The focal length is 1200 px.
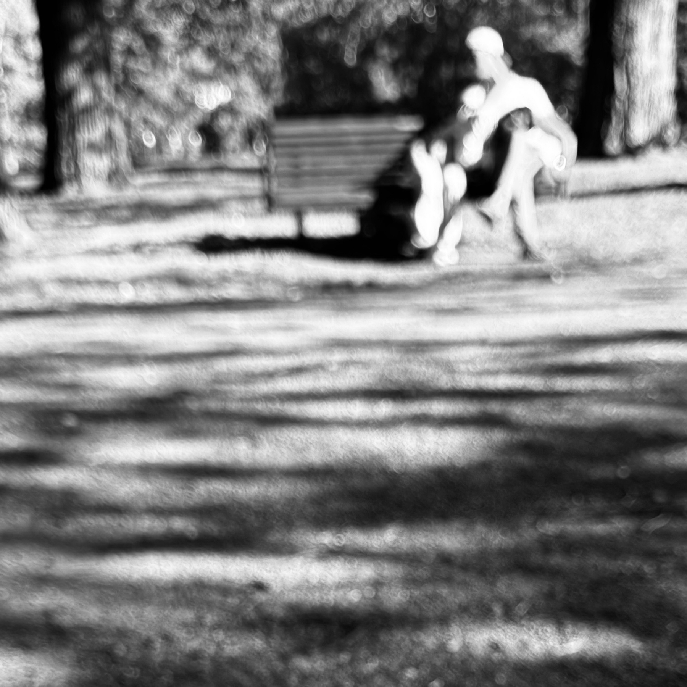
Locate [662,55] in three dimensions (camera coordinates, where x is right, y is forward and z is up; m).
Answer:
(3.48, 13.06, 3.14)

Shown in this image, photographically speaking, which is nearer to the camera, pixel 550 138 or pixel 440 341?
pixel 440 341

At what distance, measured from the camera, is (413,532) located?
419 cm

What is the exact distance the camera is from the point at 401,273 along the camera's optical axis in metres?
8.83

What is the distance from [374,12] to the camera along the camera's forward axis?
23.5 m

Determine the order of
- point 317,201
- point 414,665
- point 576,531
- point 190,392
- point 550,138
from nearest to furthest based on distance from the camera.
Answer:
point 414,665 → point 576,531 → point 190,392 → point 550,138 → point 317,201

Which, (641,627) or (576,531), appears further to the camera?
(576,531)

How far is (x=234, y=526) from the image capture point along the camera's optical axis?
4.28 m

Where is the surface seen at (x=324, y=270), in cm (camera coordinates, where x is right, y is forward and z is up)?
(-15, 903, 55)

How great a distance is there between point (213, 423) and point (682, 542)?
2195 millimetres

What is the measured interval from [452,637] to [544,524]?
890 millimetres

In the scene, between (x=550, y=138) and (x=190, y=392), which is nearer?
(x=190, y=392)

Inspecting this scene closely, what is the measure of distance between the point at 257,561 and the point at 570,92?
19822 mm

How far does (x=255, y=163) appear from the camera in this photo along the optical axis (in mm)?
19234

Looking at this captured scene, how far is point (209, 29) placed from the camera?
21609 mm

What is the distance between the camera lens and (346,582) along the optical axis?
3838mm

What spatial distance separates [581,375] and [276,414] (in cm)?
153

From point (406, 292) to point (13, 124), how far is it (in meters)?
15.3

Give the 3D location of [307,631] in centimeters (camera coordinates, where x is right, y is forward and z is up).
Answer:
(-11, 354, -85)

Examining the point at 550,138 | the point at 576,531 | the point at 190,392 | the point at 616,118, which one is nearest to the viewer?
the point at 576,531

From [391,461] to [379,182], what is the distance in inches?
213

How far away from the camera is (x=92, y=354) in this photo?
6.54 meters

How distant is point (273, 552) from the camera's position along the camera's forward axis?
4074 millimetres
